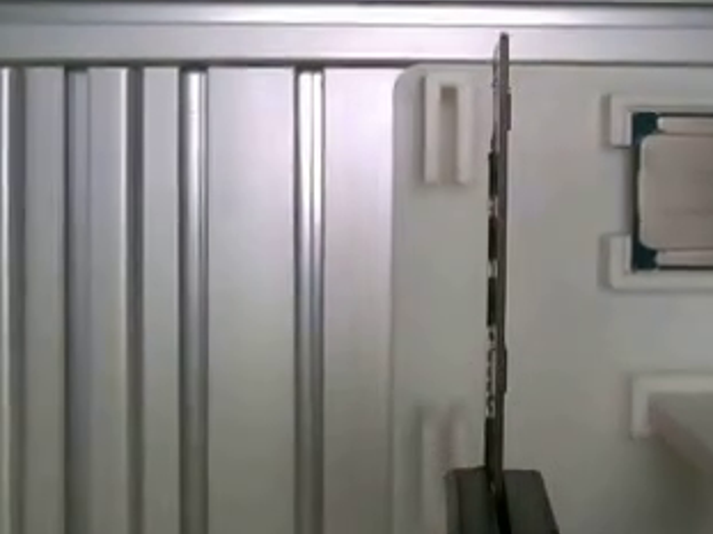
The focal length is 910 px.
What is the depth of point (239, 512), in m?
0.300
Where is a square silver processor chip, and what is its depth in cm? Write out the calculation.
Location: (698, 161)
Opposite edges: (700, 115), (700, 269)
Size in pixels = 269 − 115 = 154 px
Actual size ≈ 4.9 cm
Depth = focal length × actual size ÷ size in pixels = 910 × 4.9 ÷ 154 = 29.0 cm
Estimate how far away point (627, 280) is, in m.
0.291
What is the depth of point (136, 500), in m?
0.299
